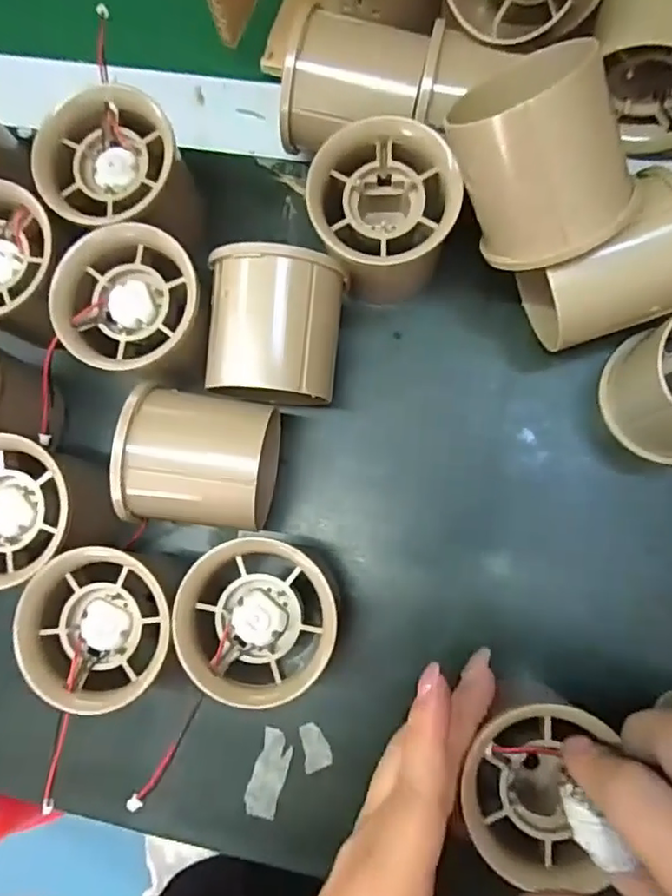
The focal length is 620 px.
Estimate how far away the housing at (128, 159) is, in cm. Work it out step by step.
Endpoints: (32, 178), (193, 178)
Actual size ≈ 6.8 cm
Size in pixels = 193 - 32 = 161 px
Distance = focal length * actual size / size in pixels = 620 * 6.8 / 161 = 26.2 cm
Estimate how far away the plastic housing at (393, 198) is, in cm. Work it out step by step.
Endpoints: (386, 115), (386, 304)
Actual size ≈ 7.5 cm
Size in pixels = 304 - 115 = 189 px
Distance = focal length * actual size / size in pixels = 620 * 7.5 / 189 = 24.6 cm
